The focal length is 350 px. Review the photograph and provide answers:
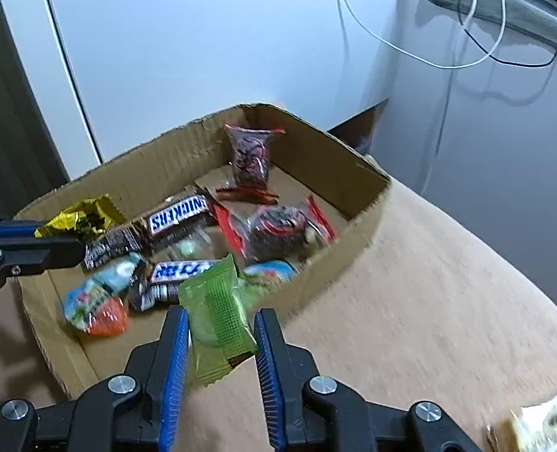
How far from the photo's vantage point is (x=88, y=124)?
12.30 inches

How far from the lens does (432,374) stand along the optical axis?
22.6 centimetres

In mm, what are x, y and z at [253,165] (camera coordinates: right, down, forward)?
(-21, -53, 303)

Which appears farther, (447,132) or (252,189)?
(447,132)

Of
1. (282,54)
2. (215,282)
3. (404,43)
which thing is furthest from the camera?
(404,43)

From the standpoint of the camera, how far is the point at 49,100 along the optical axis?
0.257 metres

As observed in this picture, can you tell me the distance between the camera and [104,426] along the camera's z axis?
56 mm

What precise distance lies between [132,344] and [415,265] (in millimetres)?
236

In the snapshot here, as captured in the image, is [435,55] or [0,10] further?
[435,55]

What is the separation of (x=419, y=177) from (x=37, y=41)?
0.784 m

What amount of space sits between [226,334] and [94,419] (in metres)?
0.065

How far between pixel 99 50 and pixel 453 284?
1.259 ft

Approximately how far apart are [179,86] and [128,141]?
3.37 inches

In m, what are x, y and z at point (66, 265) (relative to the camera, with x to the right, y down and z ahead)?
(-0.110, 0.021, 0.159)

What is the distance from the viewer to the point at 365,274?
28.0 centimetres

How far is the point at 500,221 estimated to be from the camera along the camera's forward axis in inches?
25.64

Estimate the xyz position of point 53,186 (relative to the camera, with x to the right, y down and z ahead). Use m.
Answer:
(-0.322, -0.060, 0.430)

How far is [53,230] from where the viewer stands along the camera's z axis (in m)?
0.157

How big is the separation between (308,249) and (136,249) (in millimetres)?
141

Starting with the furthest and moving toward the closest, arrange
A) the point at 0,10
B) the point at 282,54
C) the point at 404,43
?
the point at 404,43, the point at 282,54, the point at 0,10

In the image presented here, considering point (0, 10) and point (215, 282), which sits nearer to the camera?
point (215, 282)

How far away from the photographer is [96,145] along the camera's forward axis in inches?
13.10

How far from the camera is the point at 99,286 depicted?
0.232 m
